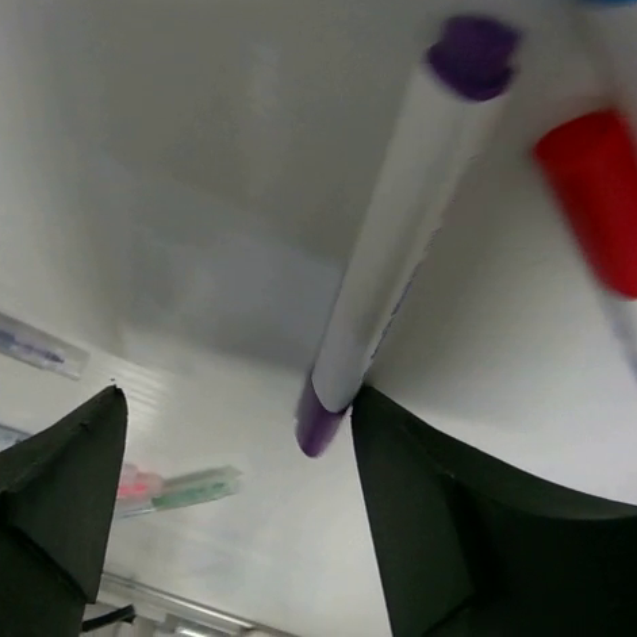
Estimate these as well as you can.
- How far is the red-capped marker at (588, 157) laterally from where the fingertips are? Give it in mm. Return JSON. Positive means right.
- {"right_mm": 52}
